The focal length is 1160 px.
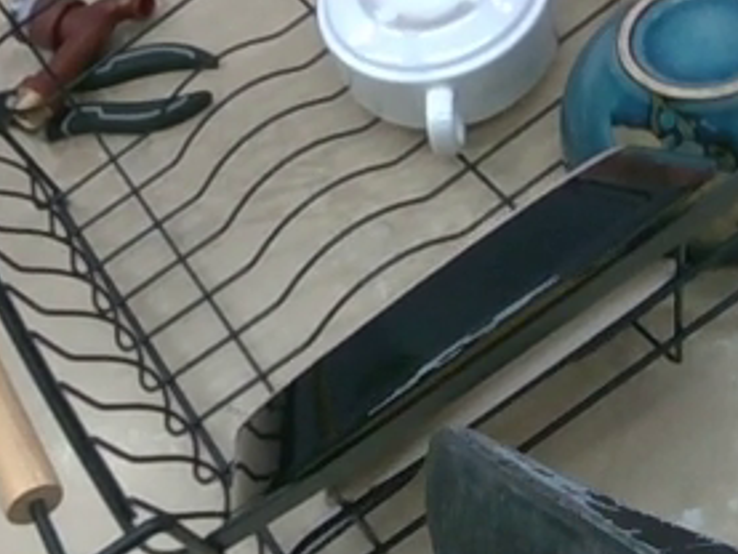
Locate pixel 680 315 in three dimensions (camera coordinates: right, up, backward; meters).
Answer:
(0.117, -0.013, -0.494)

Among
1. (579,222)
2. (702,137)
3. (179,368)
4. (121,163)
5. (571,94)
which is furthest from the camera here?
(121,163)

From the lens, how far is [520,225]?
35.1 centimetres

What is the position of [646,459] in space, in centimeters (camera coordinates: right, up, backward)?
(10.3, -6.9, -49.4)

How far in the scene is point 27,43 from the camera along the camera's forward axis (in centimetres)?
65.9

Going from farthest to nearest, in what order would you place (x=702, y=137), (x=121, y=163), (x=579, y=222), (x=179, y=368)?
(x=121, y=163) > (x=179, y=368) > (x=702, y=137) > (x=579, y=222)

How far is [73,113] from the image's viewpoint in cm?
64.2

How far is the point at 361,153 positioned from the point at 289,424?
25.4 cm

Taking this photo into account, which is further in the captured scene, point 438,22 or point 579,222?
point 438,22

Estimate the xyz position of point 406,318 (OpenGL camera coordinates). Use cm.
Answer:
(0.9, -1.1, -34.6)

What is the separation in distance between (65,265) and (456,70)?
0.233 m

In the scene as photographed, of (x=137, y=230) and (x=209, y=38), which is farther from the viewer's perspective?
(x=209, y=38)

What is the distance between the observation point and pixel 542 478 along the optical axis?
0.408 ft

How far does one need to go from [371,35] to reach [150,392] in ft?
0.654

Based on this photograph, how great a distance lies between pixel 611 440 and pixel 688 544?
40.0 centimetres

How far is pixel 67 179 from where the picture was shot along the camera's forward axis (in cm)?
63.5

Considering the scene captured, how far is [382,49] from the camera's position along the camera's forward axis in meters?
0.530

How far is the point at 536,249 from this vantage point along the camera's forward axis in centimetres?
34.3

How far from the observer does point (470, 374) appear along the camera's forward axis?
35.2cm

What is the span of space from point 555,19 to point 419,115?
0.076 m

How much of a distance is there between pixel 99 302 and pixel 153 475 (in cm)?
10.3

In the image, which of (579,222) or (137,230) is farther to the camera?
(137,230)

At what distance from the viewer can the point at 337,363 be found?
1.158ft
